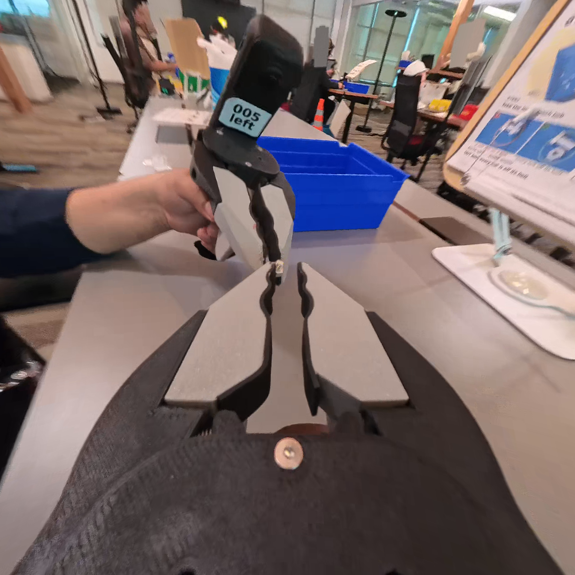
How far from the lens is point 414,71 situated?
2582mm

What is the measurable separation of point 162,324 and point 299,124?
4.177 ft

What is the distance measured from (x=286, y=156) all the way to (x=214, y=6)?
6.45 m

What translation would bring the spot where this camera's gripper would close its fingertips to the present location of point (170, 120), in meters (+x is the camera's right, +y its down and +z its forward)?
(-0.463, -0.647, 0.803)

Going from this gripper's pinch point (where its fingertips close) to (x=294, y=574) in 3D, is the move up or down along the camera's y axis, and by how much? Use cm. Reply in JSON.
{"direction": "down", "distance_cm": 5.8}

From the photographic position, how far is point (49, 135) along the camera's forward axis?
298.8cm

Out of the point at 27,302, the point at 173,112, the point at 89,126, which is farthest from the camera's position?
the point at 89,126

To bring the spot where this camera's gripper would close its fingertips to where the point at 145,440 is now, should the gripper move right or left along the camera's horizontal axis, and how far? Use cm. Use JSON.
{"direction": "left", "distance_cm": 3.2}

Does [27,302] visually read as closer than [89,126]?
Yes

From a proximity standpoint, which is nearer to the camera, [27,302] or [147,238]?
[147,238]

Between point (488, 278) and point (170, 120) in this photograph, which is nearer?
point (488, 278)

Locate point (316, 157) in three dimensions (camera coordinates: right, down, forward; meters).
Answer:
(0.065, -0.287, 0.535)

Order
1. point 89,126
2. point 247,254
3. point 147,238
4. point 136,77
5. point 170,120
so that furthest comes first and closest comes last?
point 89,126, point 136,77, point 170,120, point 147,238, point 247,254

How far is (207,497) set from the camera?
0.143 ft

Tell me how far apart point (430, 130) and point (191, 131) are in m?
2.63

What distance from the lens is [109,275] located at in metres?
0.30

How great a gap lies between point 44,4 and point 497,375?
24.753 feet

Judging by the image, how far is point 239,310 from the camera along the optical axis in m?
0.10

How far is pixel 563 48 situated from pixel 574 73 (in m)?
0.04

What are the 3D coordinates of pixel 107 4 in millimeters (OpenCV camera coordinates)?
(-3224, -5067, 4317)

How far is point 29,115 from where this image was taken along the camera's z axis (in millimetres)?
3517

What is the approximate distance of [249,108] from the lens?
0.681ft

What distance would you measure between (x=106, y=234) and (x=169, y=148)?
1.839ft

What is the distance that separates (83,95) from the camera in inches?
180.92

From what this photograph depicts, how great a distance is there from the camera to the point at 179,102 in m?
1.30

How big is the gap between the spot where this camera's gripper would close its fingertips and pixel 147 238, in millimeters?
229

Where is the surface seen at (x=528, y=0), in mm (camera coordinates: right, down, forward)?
(4516, -5374, 4516)
